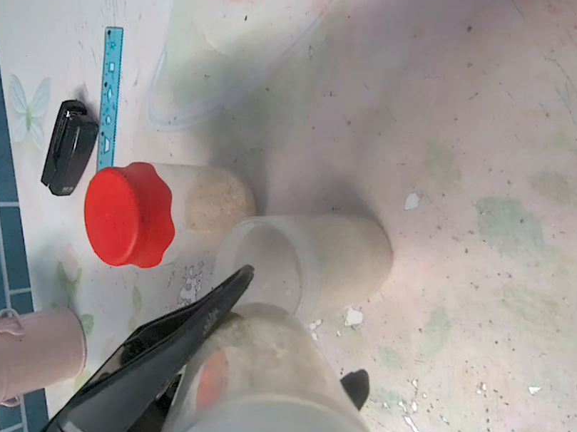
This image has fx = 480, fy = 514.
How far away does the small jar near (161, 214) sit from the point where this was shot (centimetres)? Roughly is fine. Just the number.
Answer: 34
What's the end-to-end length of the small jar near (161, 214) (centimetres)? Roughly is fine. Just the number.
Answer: 13
